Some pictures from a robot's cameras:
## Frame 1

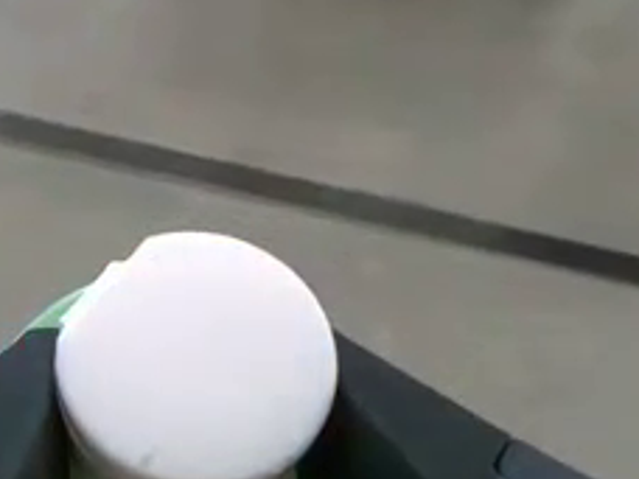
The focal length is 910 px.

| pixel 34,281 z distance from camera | 141 cm. |
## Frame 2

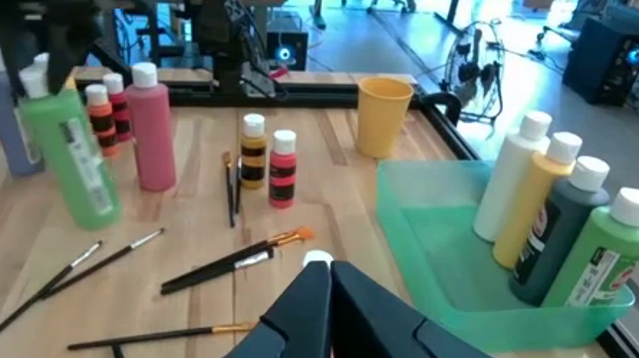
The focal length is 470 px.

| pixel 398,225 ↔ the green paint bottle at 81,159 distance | 34 cm. |
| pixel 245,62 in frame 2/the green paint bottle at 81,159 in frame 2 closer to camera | The green paint bottle at 81,159 in frame 2. |
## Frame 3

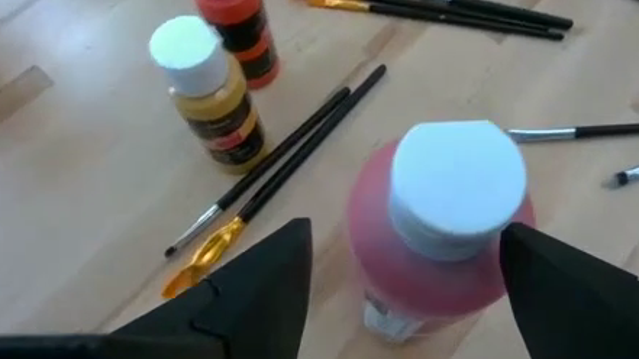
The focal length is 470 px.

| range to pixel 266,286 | 8 cm. |
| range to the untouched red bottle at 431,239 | 10 cm. |
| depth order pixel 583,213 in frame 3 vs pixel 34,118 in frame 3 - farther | Pixel 34,118 in frame 3. |
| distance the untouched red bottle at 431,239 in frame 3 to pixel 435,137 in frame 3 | 2 cm. |
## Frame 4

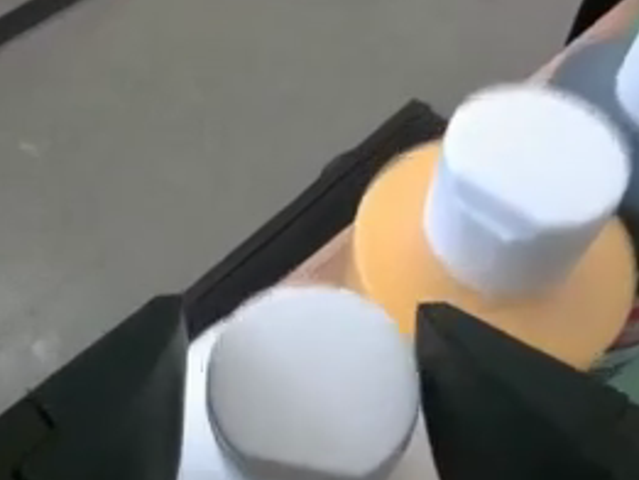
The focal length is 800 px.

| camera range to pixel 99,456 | 6 cm. |
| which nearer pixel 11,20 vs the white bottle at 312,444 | The white bottle at 312,444. |
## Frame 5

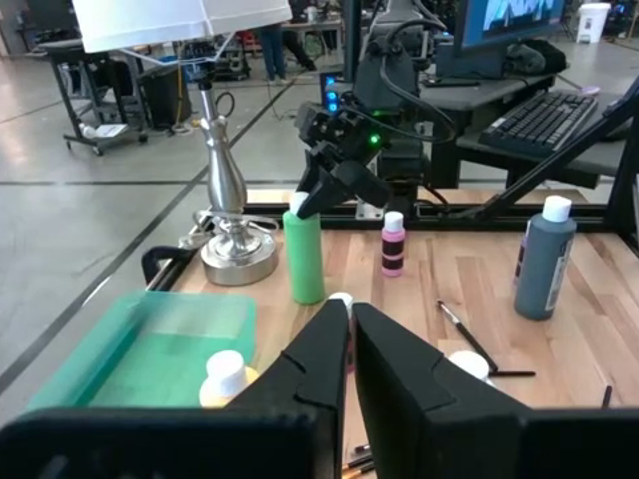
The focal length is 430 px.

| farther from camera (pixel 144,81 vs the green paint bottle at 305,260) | Pixel 144,81. |
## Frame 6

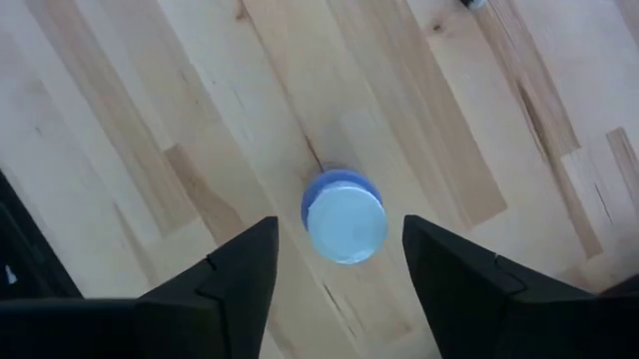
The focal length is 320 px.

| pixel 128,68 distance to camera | 19 cm. |
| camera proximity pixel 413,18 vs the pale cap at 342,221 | The pale cap at 342,221. |
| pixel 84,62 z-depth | 19 cm. |
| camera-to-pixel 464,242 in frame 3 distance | 10 cm. |
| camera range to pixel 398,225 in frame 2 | 53 cm. |
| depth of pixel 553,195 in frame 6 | 19 cm. |
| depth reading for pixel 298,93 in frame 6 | 19 cm. |
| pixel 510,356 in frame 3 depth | 22 cm. |
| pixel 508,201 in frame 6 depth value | 19 cm. |
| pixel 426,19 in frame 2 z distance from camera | 466 cm. |
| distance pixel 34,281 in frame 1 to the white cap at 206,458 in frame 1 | 141 cm. |
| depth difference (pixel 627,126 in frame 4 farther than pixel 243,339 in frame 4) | 5 cm. |
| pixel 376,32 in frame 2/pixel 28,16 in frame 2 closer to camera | Pixel 28,16 in frame 2. |
